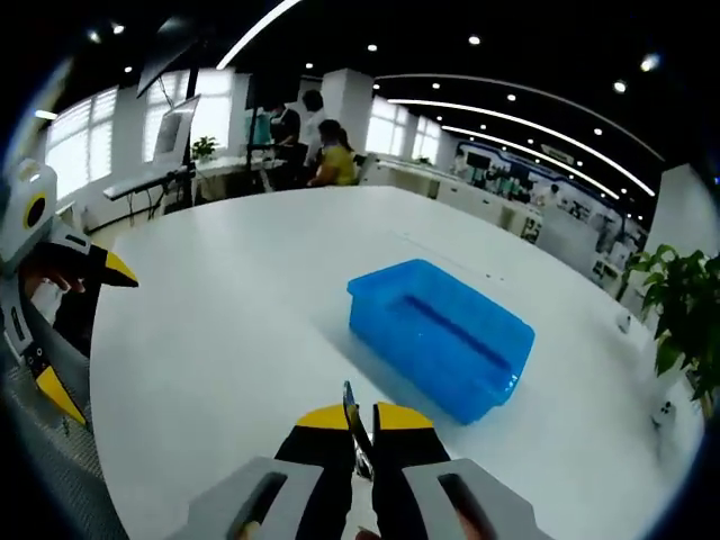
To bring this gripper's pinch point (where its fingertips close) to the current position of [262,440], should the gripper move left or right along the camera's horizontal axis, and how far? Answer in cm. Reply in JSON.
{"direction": "left", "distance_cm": 7.4}

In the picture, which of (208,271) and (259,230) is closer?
(208,271)

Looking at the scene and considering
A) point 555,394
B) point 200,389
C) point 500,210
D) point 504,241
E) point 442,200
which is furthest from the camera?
point 442,200

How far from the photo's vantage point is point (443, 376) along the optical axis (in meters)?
0.162

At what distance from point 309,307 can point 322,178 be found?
189.3 cm

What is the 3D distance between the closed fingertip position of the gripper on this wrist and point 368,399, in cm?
5.9

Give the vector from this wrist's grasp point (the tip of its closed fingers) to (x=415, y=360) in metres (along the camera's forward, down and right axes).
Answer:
(0.055, -0.003, 0.038)

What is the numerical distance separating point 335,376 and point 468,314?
6.31 inches

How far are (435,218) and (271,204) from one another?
486 mm

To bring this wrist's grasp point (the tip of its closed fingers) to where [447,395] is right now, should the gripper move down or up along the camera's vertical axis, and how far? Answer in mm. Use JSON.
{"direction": "down", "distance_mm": 24}

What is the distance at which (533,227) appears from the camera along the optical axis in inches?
129.90

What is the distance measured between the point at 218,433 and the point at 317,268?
0.251 metres

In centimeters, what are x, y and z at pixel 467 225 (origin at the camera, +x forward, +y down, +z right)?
(71.3, -20.3, 34.3)

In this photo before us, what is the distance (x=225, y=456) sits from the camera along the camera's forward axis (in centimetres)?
11.1

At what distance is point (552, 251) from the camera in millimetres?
1106

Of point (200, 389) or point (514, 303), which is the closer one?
point (200, 389)

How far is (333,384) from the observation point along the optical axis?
0.184m

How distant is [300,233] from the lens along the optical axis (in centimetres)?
43.4

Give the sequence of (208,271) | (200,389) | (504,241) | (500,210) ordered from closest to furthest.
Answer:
1. (200,389)
2. (208,271)
3. (504,241)
4. (500,210)

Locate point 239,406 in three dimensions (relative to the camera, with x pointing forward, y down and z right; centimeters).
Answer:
(14.7, 9.1, -9.5)

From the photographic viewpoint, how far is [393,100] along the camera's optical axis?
3.952m

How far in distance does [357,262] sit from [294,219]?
0.220 m

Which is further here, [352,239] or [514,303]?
[352,239]

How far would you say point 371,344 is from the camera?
0.219m

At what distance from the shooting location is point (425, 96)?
3.576m

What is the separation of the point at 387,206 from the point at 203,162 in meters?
2.557

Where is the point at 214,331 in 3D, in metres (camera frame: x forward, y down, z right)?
(0.203, 0.044, -0.149)
